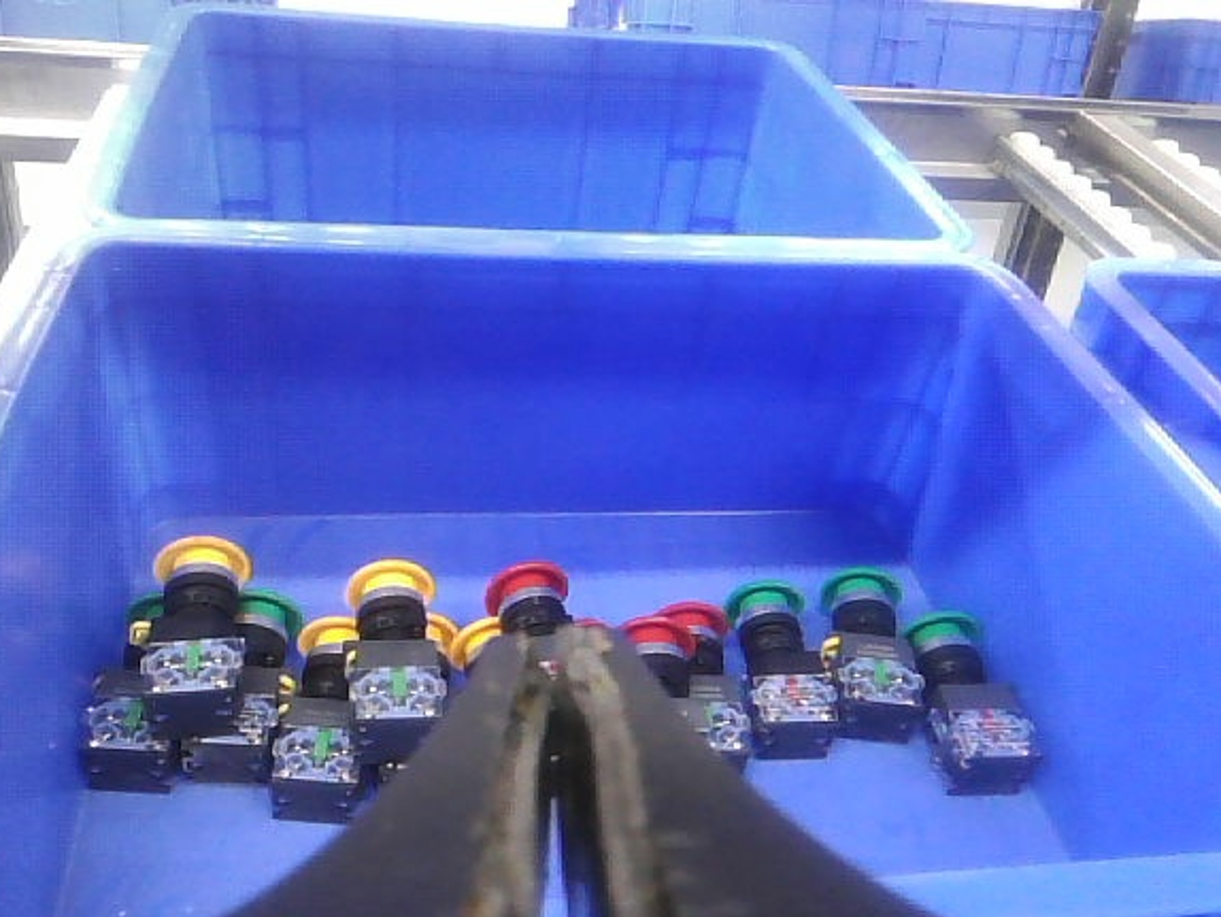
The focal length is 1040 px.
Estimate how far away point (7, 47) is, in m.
1.00
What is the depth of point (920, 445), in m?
0.55
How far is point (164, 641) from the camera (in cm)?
40.4
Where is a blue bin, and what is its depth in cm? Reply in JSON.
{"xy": [681, 426], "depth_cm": 54.0}
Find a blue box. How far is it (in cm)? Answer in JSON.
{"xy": [303, 118], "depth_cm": 73.7}
